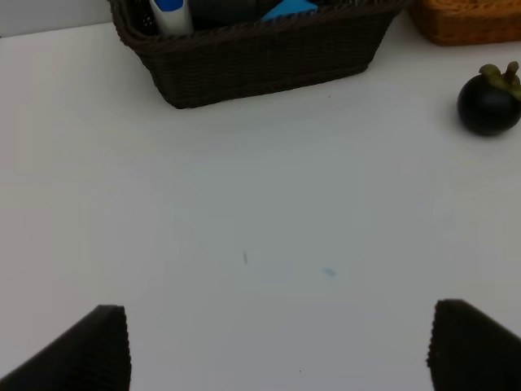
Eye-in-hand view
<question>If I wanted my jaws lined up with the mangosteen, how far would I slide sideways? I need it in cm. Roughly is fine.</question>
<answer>21 cm to the right</answer>
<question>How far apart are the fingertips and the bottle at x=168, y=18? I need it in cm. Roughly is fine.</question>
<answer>about 43 cm</answer>
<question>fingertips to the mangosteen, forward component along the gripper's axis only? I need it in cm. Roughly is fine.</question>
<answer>about 36 cm</answer>
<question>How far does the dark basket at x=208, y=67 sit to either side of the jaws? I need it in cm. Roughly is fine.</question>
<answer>5 cm to the left</answer>
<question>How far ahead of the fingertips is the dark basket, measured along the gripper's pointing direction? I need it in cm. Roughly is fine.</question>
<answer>about 38 cm</answer>
